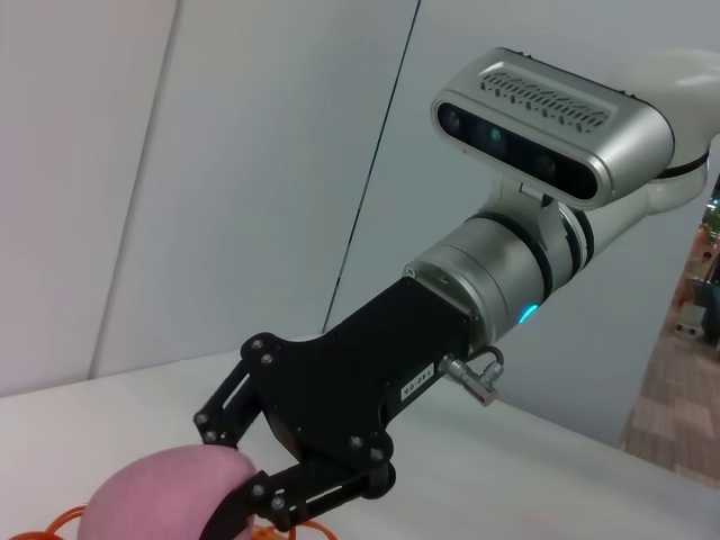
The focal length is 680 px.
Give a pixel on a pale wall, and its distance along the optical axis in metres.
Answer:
[132, 167], 0.520 metres

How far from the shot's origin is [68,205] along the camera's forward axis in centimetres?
48.0

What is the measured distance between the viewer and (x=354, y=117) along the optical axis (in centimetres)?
79.1

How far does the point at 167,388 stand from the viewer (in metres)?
0.570

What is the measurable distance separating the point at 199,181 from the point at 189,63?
100mm

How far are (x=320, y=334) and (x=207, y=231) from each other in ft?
0.986

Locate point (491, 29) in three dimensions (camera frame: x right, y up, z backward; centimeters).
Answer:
(16.3, 28.7, -81.1)

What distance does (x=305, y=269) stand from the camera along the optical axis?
80.1cm

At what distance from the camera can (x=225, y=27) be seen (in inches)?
22.13

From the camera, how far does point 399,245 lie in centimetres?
86.2

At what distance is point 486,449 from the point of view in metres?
0.638

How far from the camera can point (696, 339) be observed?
255.37 inches

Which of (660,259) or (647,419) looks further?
(647,419)

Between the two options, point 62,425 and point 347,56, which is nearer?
point 62,425

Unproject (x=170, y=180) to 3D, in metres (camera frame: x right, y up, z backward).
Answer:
(-0.148, 0.076, -0.561)

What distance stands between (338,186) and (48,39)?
41.7cm

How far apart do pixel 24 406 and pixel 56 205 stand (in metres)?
0.140

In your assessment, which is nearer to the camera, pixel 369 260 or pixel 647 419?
pixel 369 260
